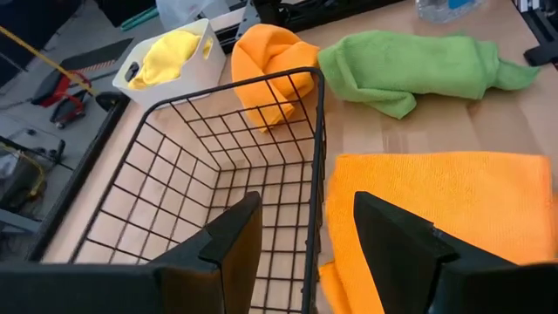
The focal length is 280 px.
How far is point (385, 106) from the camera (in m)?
0.347
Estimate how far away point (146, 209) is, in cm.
43.1
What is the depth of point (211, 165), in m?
0.429
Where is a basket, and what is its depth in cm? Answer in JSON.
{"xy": [200, 157], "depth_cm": 44.9}
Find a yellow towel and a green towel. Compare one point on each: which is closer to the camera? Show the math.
Yellow towel: at (173, 49), depth ~ 52.8 cm
Green towel: at (382, 65), depth ~ 33.0 cm
Comparison: 33.0 < 52.8
Closer: green towel
